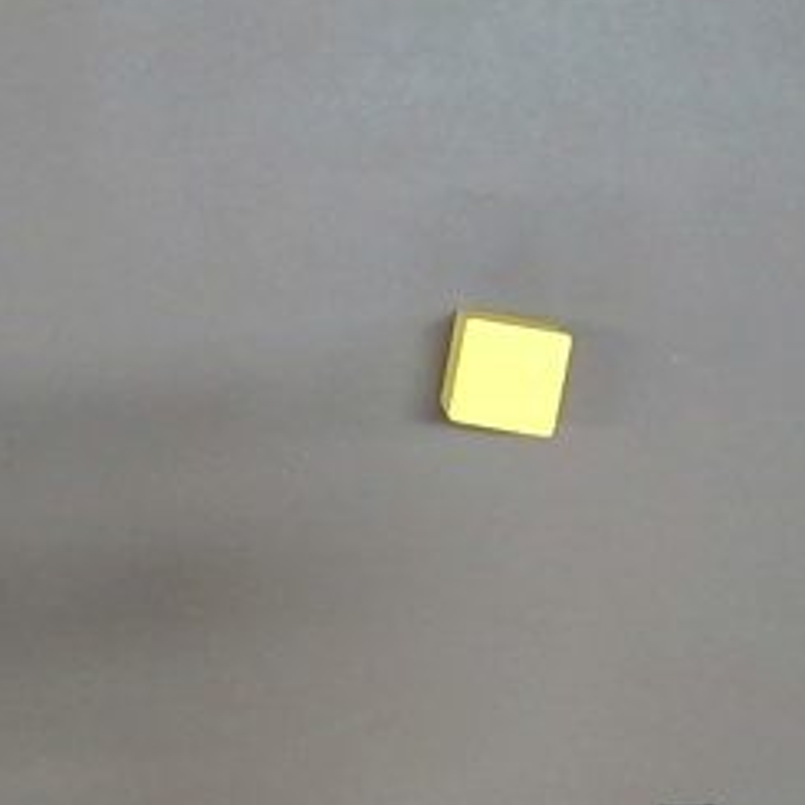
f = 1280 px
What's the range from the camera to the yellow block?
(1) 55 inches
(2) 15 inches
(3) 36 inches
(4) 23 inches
4
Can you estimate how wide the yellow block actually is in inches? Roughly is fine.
2 inches.
